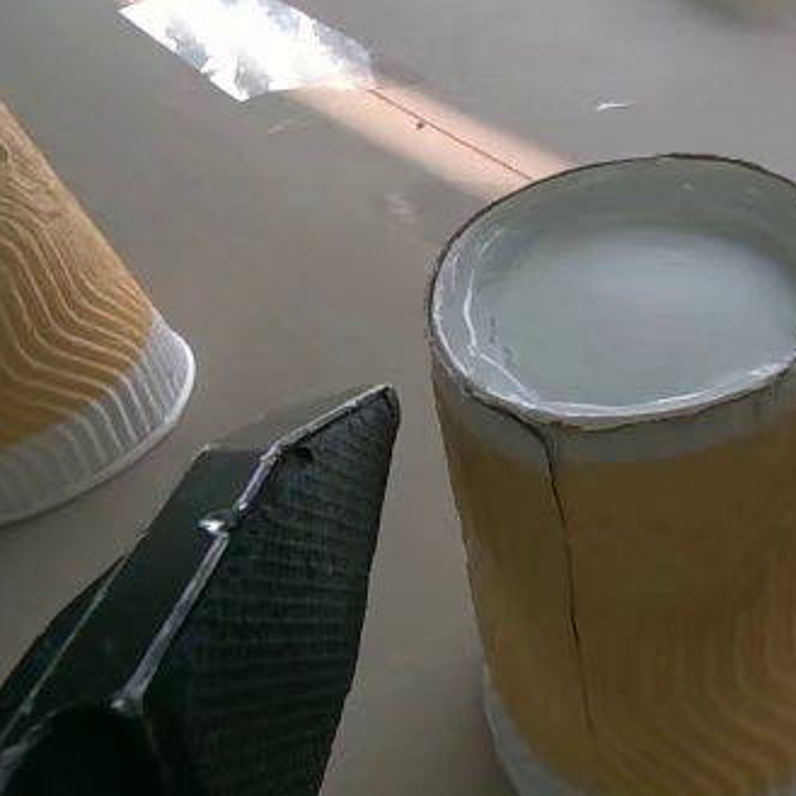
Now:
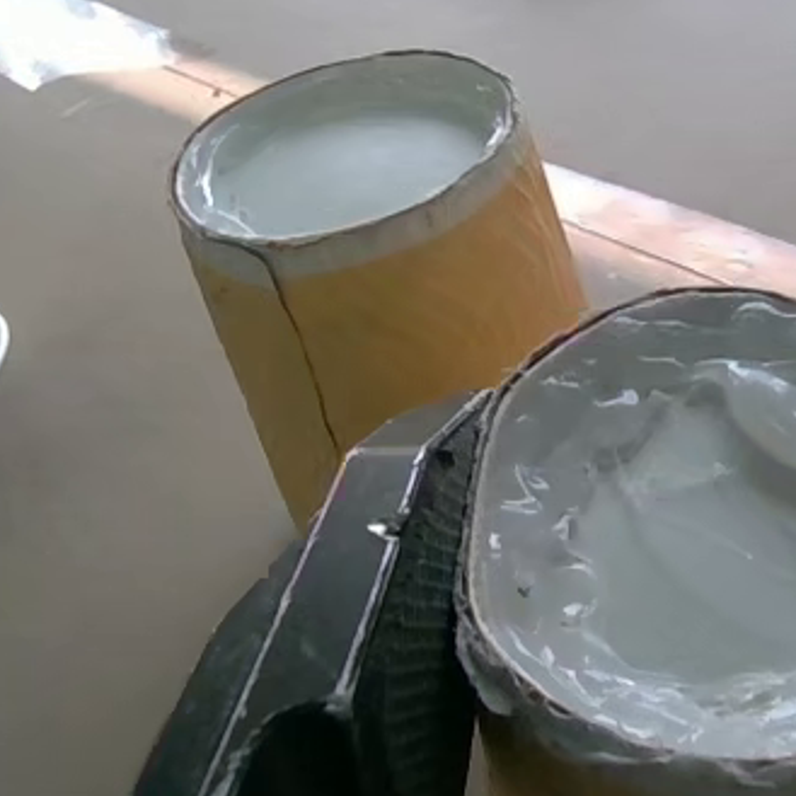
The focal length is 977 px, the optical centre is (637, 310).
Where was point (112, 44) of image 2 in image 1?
[321, 62]
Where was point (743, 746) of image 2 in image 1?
out of view
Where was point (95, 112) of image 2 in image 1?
[300, 133]
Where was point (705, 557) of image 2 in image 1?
out of view
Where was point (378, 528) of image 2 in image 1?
on the gripper
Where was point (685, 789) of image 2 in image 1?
out of view
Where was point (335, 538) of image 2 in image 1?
on the gripper
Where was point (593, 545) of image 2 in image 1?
out of view
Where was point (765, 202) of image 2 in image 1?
out of view
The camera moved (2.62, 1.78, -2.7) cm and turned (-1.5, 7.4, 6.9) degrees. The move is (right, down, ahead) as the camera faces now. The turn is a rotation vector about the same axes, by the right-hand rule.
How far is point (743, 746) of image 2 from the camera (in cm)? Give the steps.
Same point in image 1: out of view, so can't triangulate
Estimated depth ≈ 6.5 cm
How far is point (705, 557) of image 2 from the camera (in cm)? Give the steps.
Same point in image 1: out of view, so can't triangulate
Estimated depth ≈ 8.0 cm
